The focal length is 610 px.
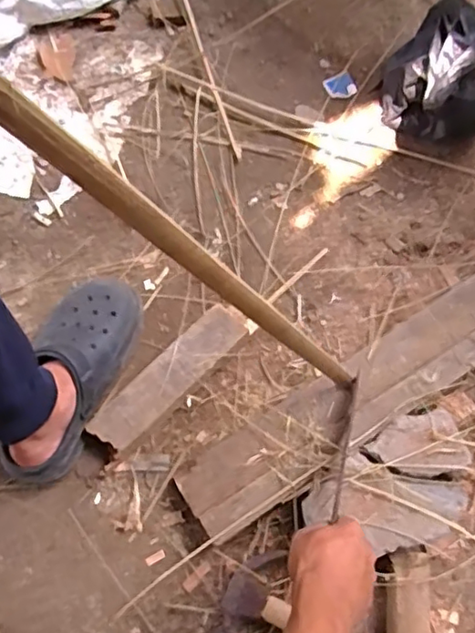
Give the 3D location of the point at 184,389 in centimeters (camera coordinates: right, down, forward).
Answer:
(-6.7, 9.3, 77.3)

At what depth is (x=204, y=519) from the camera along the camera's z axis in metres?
0.70

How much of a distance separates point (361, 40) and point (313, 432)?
633 millimetres

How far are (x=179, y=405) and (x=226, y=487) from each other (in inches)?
5.31

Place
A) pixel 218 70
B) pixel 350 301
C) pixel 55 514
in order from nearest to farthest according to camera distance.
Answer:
pixel 55 514
pixel 350 301
pixel 218 70

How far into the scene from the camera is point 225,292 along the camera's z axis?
490 millimetres

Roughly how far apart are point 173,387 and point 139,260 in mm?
217

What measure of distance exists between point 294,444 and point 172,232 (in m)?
0.39

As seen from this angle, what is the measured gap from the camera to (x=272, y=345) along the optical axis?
82.6 cm

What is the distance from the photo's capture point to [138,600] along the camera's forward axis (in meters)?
0.71

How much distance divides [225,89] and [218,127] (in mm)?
61

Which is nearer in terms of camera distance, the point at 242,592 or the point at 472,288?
the point at 242,592

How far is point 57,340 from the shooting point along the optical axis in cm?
76.3

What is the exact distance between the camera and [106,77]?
0.97 metres

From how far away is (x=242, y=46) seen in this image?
3.179 feet

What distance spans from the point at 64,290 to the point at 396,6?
2.248ft

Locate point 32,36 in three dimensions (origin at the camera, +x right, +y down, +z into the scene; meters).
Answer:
(-0.326, -0.443, 0.993)

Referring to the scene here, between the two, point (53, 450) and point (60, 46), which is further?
point (60, 46)

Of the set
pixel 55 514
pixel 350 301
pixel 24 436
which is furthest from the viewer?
pixel 350 301

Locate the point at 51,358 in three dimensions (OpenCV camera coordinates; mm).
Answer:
(-223, 51, 733)

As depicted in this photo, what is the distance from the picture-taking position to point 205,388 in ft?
2.65

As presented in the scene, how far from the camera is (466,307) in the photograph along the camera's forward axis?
780 mm

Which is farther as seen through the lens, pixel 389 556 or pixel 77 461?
pixel 77 461
